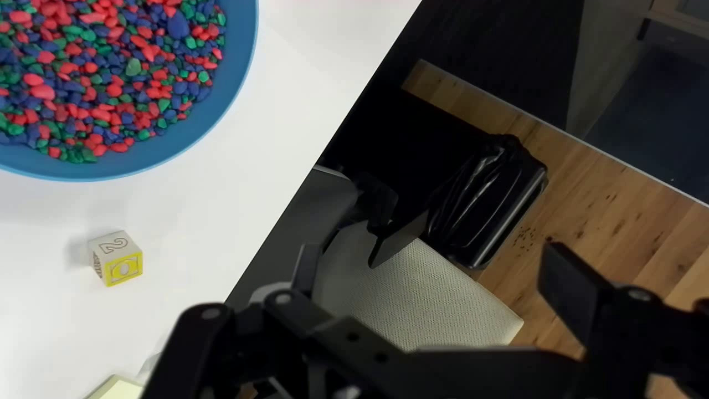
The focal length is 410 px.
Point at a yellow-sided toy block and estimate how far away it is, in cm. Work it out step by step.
Position in the image: (117, 252)
Opposite edges: (109, 234), (124, 281)
Span in the image = sqrt((124 - 109)**2 + (281 - 234)**2) = 49 px
True span ~ 4.3 cm
Distance from the camera = focal length * true span / span in the image = 410 * 4.3 / 49 = 36.0 cm
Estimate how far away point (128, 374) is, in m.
0.49
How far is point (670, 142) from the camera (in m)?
4.53
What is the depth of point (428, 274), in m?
1.08
